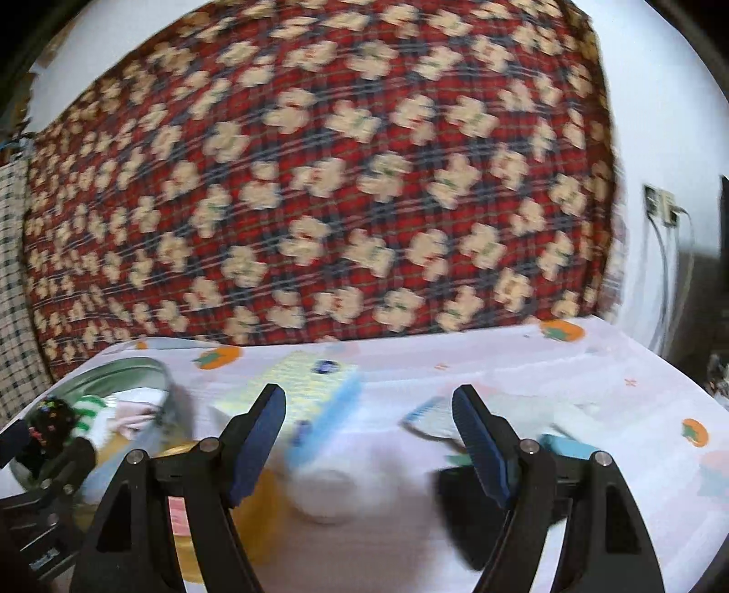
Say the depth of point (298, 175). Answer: 0.365 metres
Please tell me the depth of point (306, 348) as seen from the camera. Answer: 0.456 metres
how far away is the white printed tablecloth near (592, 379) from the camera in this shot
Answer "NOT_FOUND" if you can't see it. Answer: 0.268 metres
